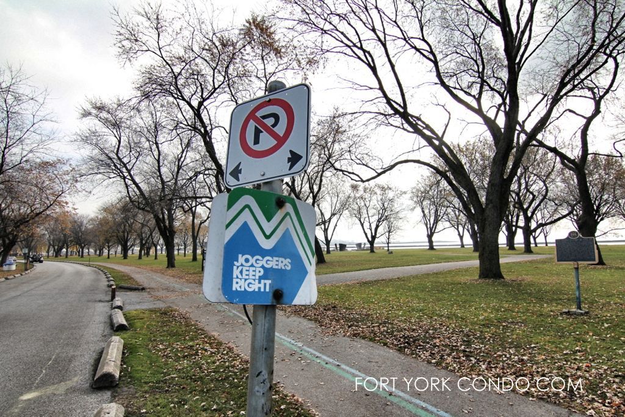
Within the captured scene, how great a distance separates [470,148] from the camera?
3008 centimetres

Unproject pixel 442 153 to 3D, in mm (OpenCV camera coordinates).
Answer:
(5597, -2357, 14266)

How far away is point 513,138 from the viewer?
531 inches

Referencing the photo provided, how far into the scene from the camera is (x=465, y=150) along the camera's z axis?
29078 millimetres

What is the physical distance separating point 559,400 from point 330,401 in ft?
8.36

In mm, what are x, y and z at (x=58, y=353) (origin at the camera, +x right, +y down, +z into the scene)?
(-4383, 2499, 5699)

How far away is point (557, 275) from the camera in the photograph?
15102 millimetres

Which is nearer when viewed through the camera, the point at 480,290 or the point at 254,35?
the point at 480,290

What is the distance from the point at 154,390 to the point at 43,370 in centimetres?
219

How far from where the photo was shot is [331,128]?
58.4ft

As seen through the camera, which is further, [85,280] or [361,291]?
[85,280]

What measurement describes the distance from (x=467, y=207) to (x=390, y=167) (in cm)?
403

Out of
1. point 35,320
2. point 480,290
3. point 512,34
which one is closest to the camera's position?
point 35,320

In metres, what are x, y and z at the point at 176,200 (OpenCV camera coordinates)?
(-8.05, -0.49, 19.59)

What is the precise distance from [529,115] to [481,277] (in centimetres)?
793

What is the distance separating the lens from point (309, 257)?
184 cm

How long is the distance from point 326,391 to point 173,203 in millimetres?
18919

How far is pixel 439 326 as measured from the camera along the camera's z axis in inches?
265

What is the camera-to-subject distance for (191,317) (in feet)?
28.1

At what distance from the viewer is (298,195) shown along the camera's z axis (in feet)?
85.8

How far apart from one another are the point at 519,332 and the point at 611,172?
109 ft

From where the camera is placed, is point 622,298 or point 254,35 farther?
point 254,35

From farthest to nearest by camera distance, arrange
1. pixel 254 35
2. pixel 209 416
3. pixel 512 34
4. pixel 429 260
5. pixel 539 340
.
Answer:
pixel 429 260, pixel 254 35, pixel 512 34, pixel 539 340, pixel 209 416
